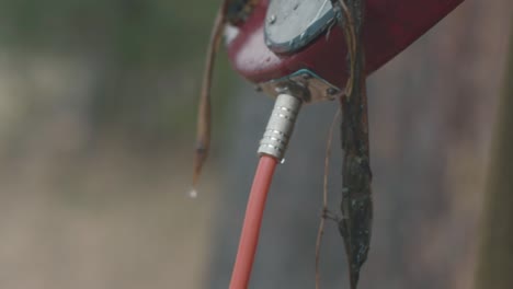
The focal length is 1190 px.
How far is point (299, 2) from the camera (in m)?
0.76
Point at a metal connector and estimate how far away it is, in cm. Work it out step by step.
Pixel: (280, 126)
Edge pixels: (270, 154), (291, 96)
Size in the image = √((291 - 270)² + (154 - 96)²) = 62 px
True size ≈ 3.9 cm
Depth = focal length × true size / size in the image = 1190 × 3.9 / 62 = 74.9 cm
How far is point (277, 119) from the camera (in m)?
0.76
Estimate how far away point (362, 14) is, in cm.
72.4
